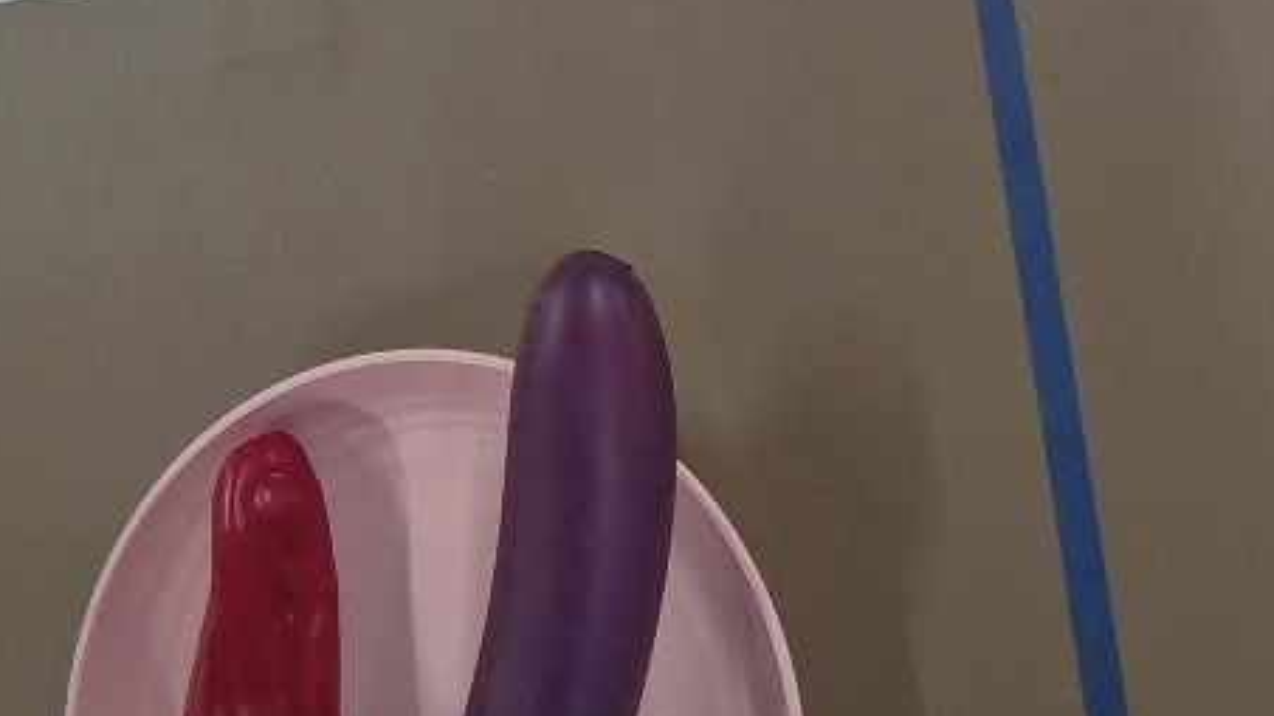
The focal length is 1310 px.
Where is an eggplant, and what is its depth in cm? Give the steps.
Position in the image: (590, 432)
Edges: (498, 543), (665, 571)
Apparent size = √((665 - 498)² + (571 - 543)²) = 169 px
True size ≈ 3.8 cm
Distance from the camera = focal length · true size / apparent size = 1310 · 3.8 / 169 = 29.5 cm
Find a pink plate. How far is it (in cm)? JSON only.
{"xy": [401, 429], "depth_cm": 35.9}
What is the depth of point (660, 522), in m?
0.295
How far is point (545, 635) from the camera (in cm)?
28.7
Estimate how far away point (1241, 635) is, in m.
0.315
